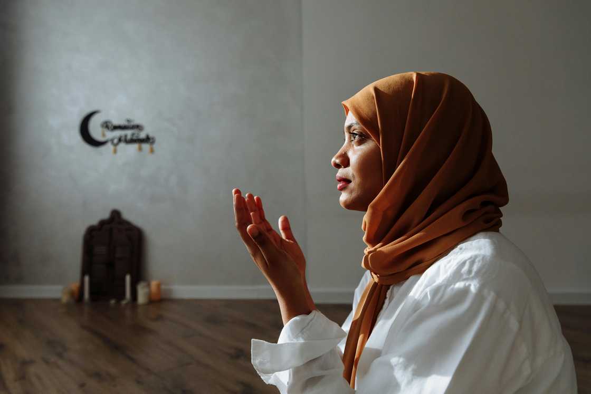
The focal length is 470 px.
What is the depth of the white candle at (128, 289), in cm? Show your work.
Edge pixels: (128, 273), (128, 301)
True span ≈ 25.4 cm
Span in pixels = 301 − 273 = 28 px
Depth = focal length × true span / span in pixels = 470 × 25.4 / 28 = 426.4 cm
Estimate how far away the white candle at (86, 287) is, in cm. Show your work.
Edge pixels: (86, 274), (86, 302)
True span ≈ 25.7 cm
Span in pixels = 302 − 274 = 28 px
Depth = focal length × true span / span in pixels = 470 × 25.7 / 28 = 431.4 cm
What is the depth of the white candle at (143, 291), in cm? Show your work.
Edge pixels: (143, 281), (143, 304)
True span ≈ 20.1 cm
Span in pixels = 304 − 281 = 23 px
Depth = focal length × true span / span in pixels = 470 × 20.1 / 23 = 410.7 cm
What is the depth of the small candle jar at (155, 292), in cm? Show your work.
Edge pixels: (155, 280), (155, 301)
True span ≈ 19.3 cm
Span in pixels = 301 − 280 = 21 px
Depth = focal length × true span / span in pixels = 470 × 19.3 / 21 = 432.0 cm
